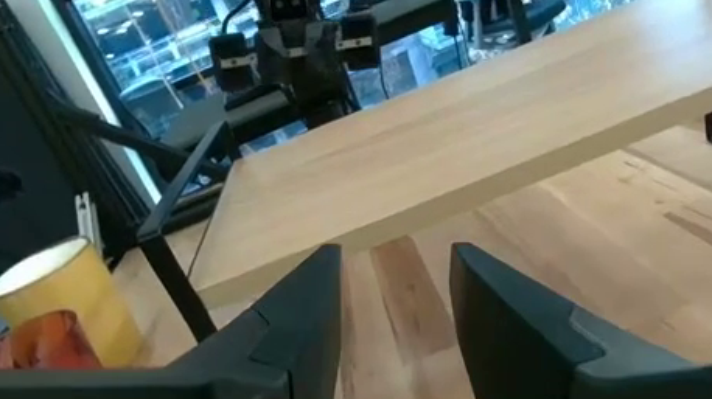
- farther item, the spot at pixel column 31, row 286 vs the spot at pixel column 98, row 98: The spot at pixel column 98, row 98
- the spot at pixel column 633, row 343 depth estimate: 6.5 centimetres
- viewer distance to the spot at pixel column 302, row 140: 38.2 centimetres
- deeper object, the spot at pixel column 647, row 17 vs the spot at pixel column 613, row 78: The spot at pixel column 647, row 17
- the spot at pixel column 319, row 174 camera range: 29.6 centimetres
